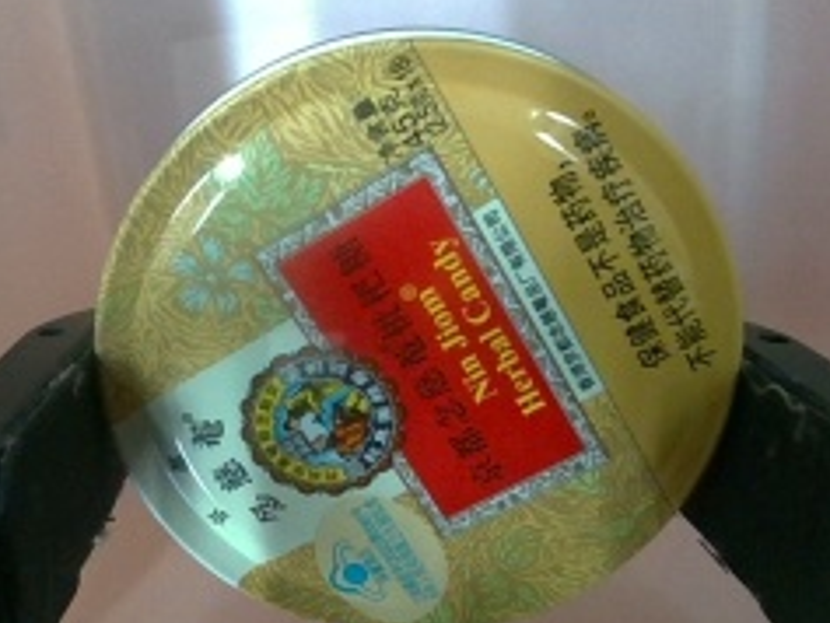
Please tell me the depth of the round gold tin as seen from the camera. I need it in inches. 3.1 inches
The round gold tin width (inches)? 2.7 inches
